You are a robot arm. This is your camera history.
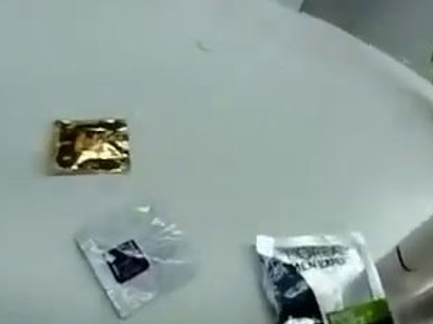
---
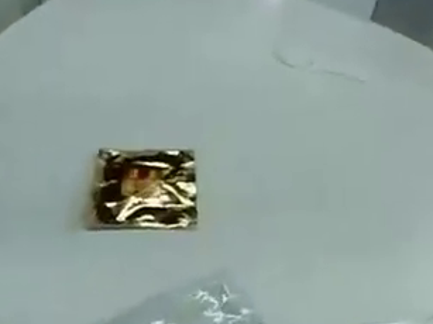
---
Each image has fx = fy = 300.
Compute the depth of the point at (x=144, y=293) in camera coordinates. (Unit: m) About 0.13m.
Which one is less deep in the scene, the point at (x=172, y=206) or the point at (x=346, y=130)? Closer: the point at (x=172, y=206)
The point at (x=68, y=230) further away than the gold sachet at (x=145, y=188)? no
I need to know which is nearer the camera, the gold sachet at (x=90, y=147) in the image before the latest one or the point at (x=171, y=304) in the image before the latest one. That's the point at (x=171, y=304) in the image before the latest one.
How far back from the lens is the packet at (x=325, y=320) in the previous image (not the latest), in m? 0.18m from the camera.
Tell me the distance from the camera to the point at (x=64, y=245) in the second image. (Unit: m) Its depth is about 0.14m.
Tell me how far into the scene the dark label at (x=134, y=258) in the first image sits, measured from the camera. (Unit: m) It's roughly 0.17m from the lens.
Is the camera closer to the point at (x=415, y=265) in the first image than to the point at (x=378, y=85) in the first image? yes
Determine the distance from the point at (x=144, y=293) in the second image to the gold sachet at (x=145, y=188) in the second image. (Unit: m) That's roughly 0.07m.
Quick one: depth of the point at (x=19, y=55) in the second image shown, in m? 0.32m.
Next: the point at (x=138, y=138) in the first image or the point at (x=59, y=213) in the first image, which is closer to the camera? The point at (x=59, y=213) in the first image is in front.
